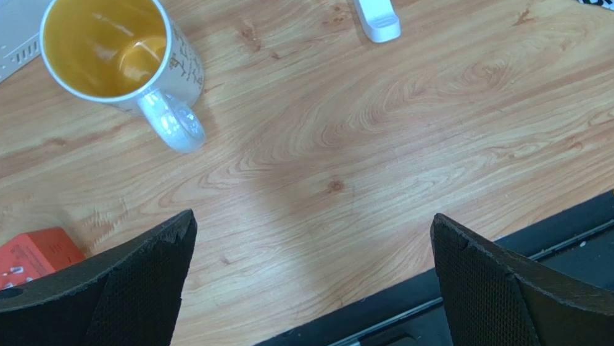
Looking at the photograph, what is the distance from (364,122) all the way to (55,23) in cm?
26.8

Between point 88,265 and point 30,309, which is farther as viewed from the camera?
point 88,265

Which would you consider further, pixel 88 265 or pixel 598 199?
pixel 598 199

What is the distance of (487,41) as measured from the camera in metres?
0.407

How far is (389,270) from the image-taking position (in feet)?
1.327

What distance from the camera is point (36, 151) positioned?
38.7 cm

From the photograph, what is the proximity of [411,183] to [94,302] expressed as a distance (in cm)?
35.7

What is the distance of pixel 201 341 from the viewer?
396mm

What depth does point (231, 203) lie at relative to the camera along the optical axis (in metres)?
0.396

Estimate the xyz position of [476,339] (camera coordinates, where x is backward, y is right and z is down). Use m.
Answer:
(-0.106, 0.045, 0.044)

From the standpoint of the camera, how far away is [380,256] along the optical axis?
0.404 metres

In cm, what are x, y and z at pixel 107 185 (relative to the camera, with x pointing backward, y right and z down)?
(-39.1, -19.4, 1.2)

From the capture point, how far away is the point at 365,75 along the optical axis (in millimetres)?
402

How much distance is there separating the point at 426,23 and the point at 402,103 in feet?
0.283

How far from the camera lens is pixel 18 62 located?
0.376m

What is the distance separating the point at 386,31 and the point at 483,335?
1.074ft

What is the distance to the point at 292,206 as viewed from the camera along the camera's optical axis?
399mm

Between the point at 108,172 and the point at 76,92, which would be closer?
the point at 76,92

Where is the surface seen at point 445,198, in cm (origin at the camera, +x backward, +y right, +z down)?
(-40.7, 14.2, 2.6)

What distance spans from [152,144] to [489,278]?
0.357 meters

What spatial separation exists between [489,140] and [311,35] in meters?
0.211

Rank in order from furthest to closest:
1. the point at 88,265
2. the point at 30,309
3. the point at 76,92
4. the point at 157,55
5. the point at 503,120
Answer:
the point at 503,120 > the point at 157,55 > the point at 76,92 > the point at 88,265 > the point at 30,309

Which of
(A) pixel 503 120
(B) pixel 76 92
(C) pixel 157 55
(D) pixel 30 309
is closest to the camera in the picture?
(D) pixel 30 309
